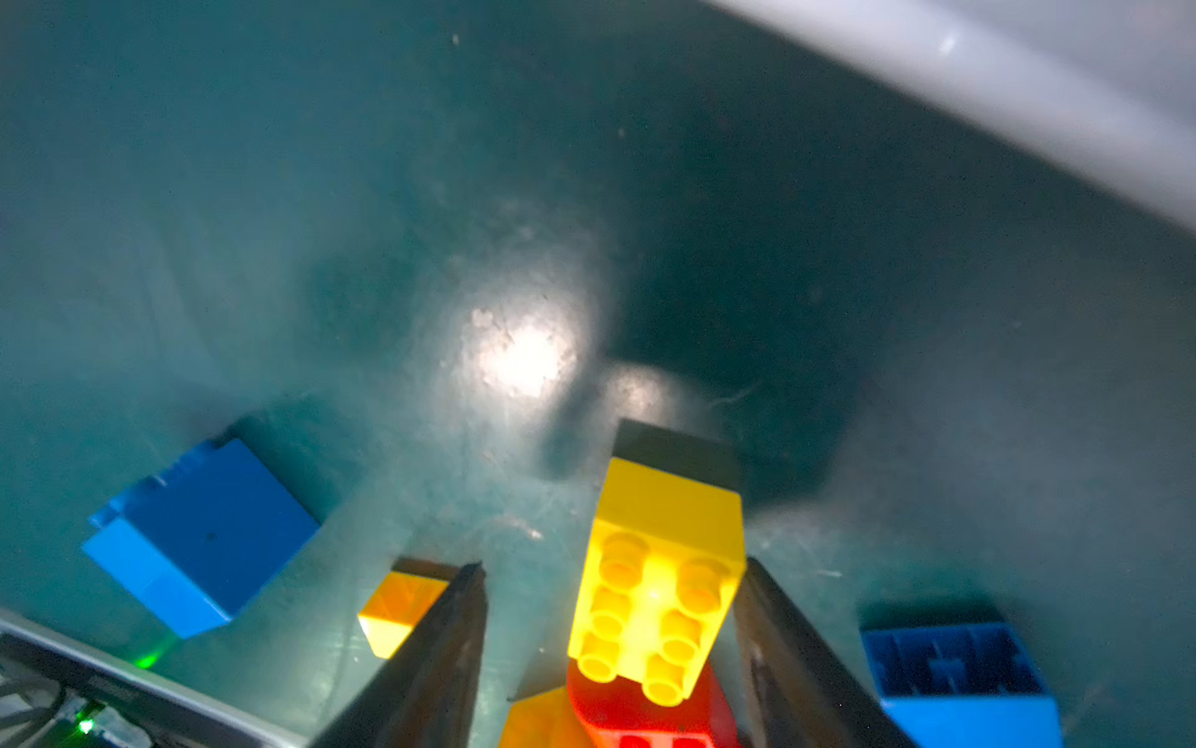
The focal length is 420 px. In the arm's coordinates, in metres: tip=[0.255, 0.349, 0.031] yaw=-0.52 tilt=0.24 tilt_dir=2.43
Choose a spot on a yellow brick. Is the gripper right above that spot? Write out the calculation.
Yellow brick: at (661, 583)
Spot straight below the gripper: (598, 601)
Error right in the picture: about 0.014 m
Error up in the picture: about 0.010 m
Picture right, in the arm's axes = (cos(yaw), sin(yaw)) = (cos(-0.52), sin(-0.52)) = (0.868, -0.497)
Picture up, in the arm's axes = (-sin(yaw), cos(yaw)) = (0.497, 0.868)
Move = error right * picture right + error up * picture up = 0.014 * (0.868, -0.497) + 0.010 * (0.497, 0.868) = (0.017, 0.002) m
Target = tip + move = (0.255, 0.349) + (0.017, 0.002) = (0.272, 0.351) m
Length of the move = sqrt(0.017^2 + 0.002^2) = 0.017 m
Lined up (within 0.02 m)? 0.017 < 0.02, so yes
